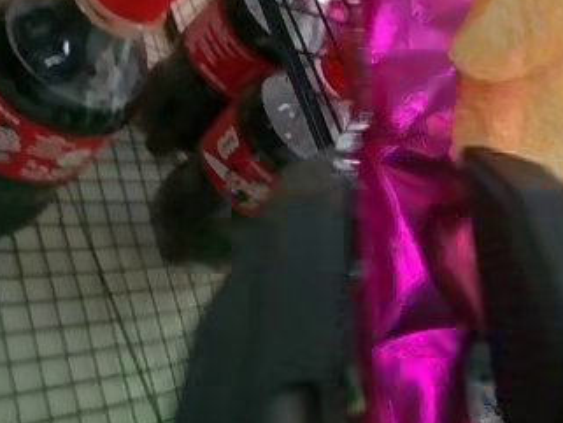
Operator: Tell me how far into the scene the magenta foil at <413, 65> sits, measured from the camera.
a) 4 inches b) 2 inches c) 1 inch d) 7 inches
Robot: a)
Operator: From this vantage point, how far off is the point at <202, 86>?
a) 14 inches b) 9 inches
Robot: a)
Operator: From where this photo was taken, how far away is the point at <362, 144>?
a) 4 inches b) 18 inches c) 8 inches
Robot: a)
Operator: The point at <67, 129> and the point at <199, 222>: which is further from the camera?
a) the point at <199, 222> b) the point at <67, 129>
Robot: a)
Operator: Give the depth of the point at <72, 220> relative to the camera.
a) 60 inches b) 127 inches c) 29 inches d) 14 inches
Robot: d)
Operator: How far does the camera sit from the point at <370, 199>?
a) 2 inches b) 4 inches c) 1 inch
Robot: b)
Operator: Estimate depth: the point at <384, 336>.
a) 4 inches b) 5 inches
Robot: a)
